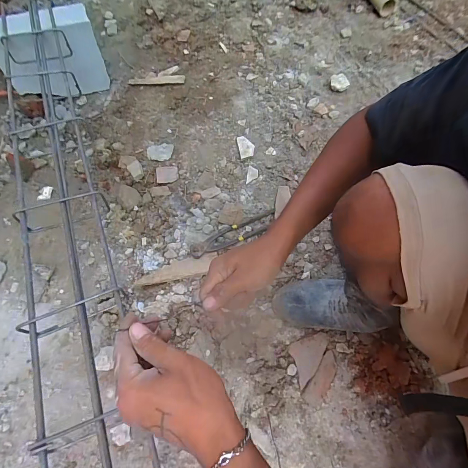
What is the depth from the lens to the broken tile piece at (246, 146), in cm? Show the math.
Edges: (243, 136), (248, 158)
Physical size across the view ≈ 6.3 cm
Size in pixels = sqrt((248 - 243)^2 + (158 - 136)^2) = 23 px
Focal length ≈ 290 px
Distance from the camera = focal length * physical size / size in pixels = 290 * 6.3 / 23 = 79.4 cm
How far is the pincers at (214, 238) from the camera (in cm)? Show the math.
Edges: (190, 246), (273, 213)
Physical size across the view ≈ 20.6 cm
Size in pixels = sqrt((273 - 190)^2 + (246 - 213)^2) = 89 px
Distance from the camera = focal length * physical size / size in pixels = 290 * 20.6 / 89 = 67.1 cm
